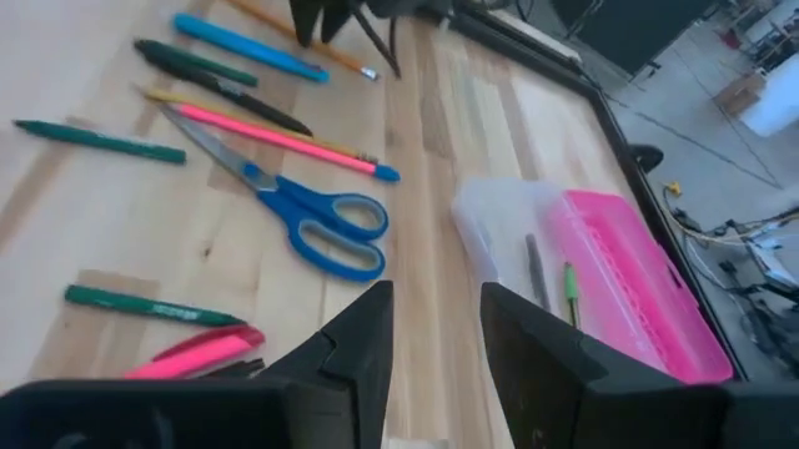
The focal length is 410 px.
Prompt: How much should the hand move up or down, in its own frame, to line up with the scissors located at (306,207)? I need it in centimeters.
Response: down by 3.4 cm

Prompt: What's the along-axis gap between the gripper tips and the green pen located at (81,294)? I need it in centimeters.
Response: 8.0 cm

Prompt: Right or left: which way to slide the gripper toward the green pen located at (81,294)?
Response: left

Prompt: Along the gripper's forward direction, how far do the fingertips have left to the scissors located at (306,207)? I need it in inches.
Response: 7.1 in

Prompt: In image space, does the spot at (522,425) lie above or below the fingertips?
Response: below

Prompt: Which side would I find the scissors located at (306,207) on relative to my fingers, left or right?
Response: left

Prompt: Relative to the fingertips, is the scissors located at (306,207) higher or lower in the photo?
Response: higher

